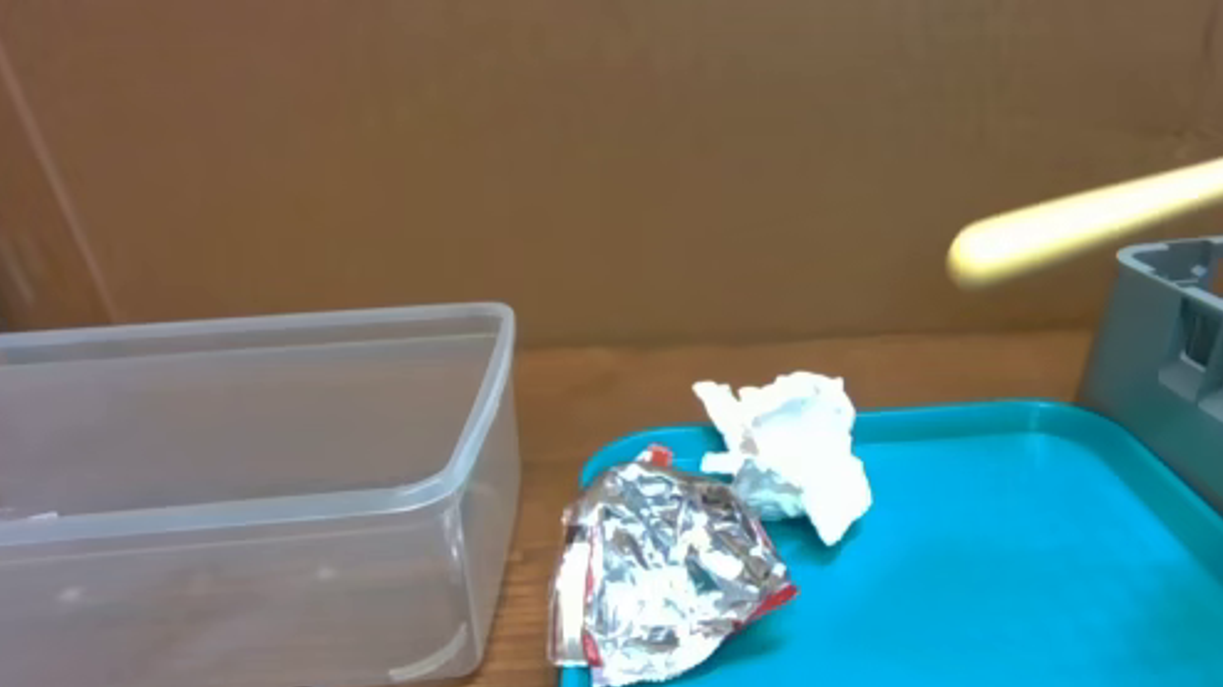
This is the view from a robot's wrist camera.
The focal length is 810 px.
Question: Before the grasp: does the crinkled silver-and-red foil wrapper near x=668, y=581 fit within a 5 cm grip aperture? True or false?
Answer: false

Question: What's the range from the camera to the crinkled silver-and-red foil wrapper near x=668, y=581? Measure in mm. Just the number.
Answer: 319

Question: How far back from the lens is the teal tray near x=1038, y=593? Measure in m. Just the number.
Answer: 0.357

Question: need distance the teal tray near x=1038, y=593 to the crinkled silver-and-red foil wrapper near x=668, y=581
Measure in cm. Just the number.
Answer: 16.6

